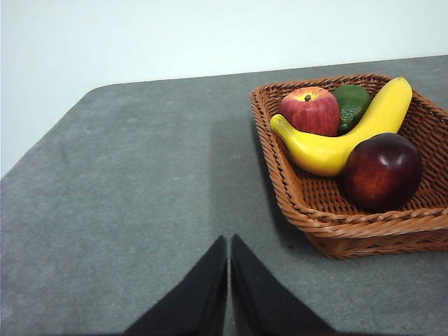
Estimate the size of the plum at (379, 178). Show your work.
True size ≈ 7.0 cm
Opposite edges: (363, 209), (403, 137)
Apparent size = √((403 - 363)² + (209 - 137)²) = 82 px
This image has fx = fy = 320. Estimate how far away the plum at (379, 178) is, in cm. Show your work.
Depth = focal length × true size / apparent size = 320 × 7.0 / 82 = 27.3 cm
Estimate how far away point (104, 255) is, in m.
0.282
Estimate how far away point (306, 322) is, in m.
0.069
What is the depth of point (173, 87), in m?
0.668
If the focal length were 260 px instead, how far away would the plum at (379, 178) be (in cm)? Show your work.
Depth = focal length × true size / apparent size = 260 × 7.0 / 82 = 22.2 cm
